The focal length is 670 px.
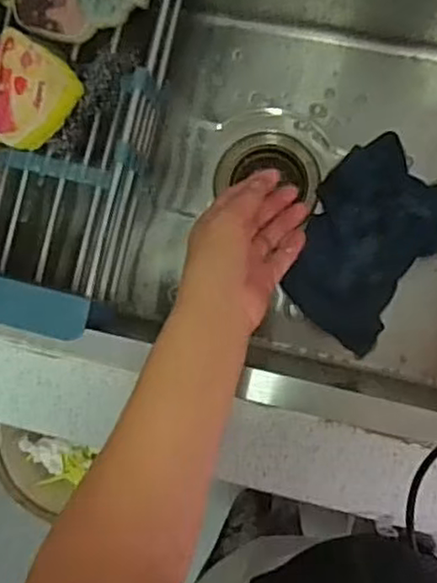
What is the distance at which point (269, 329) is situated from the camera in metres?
0.734

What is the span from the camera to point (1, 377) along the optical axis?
54.5cm

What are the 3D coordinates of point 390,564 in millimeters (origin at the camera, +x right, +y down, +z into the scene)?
(115, 182, 450)

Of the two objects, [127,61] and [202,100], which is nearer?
[127,61]

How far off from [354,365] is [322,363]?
3.3 centimetres

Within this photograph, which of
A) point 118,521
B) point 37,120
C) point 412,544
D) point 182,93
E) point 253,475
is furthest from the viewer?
point 182,93

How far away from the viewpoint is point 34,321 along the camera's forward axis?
0.559 m

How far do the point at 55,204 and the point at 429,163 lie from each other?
381 millimetres

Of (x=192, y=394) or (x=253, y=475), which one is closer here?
(x=192, y=394)

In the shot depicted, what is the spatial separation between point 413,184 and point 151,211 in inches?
12.02

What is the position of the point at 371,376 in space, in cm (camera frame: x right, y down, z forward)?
(15.8, 8.7, 69.5)

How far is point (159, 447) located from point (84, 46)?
0.414m

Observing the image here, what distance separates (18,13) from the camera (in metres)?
0.617

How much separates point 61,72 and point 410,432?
41.3cm

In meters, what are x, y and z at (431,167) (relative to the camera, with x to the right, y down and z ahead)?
(0.219, -0.128, 0.697)

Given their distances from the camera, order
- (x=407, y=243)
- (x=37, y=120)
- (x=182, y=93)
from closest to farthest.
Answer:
(x=37, y=120) → (x=407, y=243) → (x=182, y=93)

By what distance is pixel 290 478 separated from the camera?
0.516 m

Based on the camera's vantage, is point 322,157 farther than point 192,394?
Yes

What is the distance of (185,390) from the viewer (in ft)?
1.314

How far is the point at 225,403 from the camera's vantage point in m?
0.416

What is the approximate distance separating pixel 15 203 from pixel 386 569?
0.456 m

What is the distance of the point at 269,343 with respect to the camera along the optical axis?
713mm

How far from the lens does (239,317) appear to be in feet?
1.395
